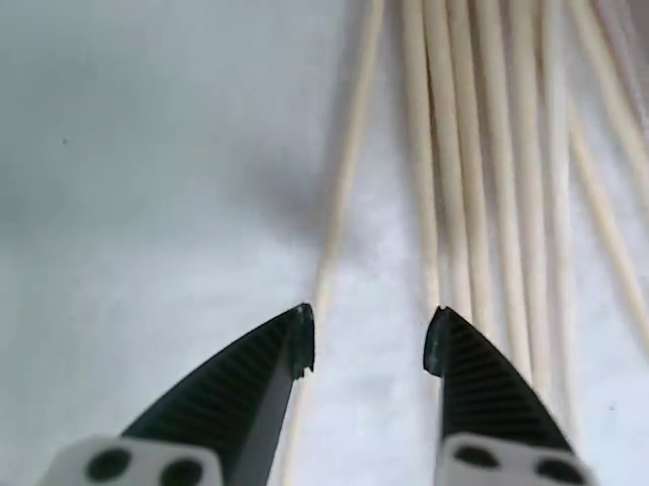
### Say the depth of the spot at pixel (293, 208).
164mm

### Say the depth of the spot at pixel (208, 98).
150mm

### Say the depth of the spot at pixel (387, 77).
153mm

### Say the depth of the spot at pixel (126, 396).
183mm

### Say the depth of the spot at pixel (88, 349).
175mm

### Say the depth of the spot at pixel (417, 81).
152mm

